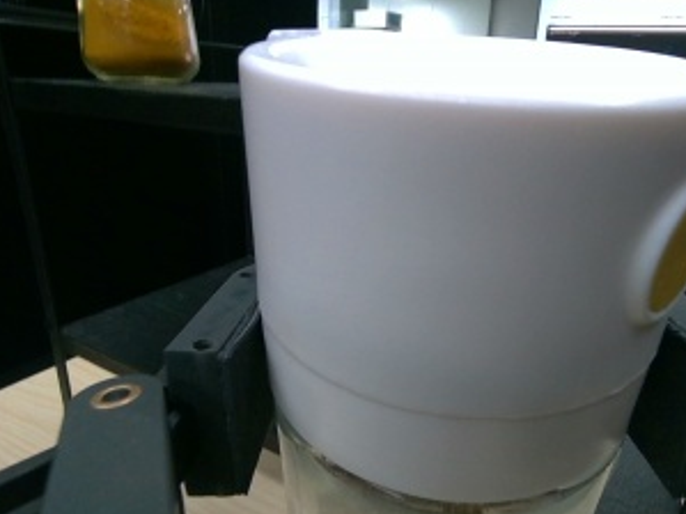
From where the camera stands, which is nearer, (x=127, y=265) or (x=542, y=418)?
(x=542, y=418)

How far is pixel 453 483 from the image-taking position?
0.215ft

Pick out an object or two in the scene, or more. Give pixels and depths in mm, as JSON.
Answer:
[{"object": "white-lidded jar", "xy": [480, 269], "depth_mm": 51}]

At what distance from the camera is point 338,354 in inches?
2.48

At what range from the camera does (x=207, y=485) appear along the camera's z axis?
7.8cm

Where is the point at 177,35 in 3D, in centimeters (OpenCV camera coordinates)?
(-8.9, -12.1, 28.1)

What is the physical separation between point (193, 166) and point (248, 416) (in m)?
1.479

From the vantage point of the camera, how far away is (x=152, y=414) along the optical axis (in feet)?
0.221

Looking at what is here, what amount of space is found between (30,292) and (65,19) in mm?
636

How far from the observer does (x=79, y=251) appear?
1.224 metres

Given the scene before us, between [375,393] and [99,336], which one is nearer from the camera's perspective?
[375,393]

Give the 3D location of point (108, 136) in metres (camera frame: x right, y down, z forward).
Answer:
(-0.552, -0.287, 1.245)

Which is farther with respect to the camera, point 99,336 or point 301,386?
point 99,336

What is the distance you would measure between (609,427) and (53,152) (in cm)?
129.2

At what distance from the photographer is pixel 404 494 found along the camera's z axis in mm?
68

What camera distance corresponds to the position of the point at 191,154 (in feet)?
4.799

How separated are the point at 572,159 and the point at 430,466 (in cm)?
4.3

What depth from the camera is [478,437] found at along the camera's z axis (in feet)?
0.202
